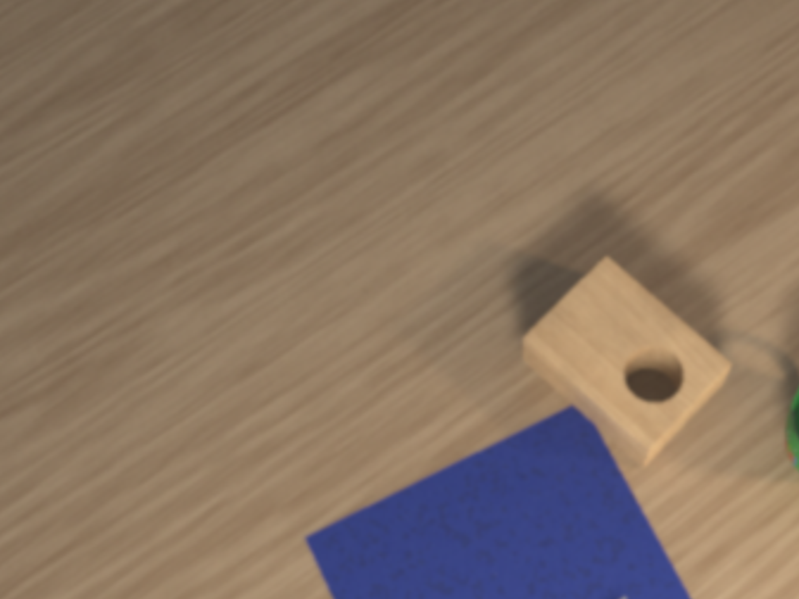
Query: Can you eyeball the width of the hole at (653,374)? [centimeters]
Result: 5.1 centimeters
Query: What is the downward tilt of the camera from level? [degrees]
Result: 68 degrees
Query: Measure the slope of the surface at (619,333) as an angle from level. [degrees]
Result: 0 degrees
